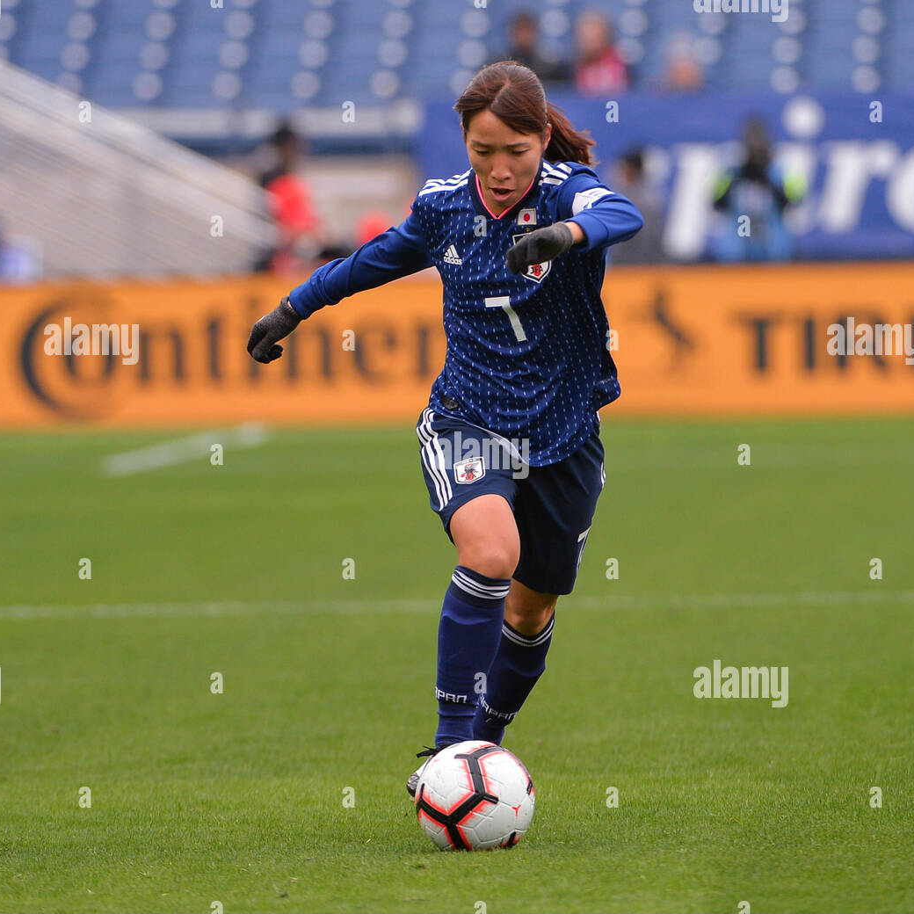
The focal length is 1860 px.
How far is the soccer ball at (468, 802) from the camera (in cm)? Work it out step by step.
Endpoints: (415, 796), (535, 796)
True size ≈ 28.1 cm
Size in pixels = 535 - 415 = 120 px
Depth = focal length · true size / size in pixels = 1860 · 28.1 / 120 = 435.6 cm
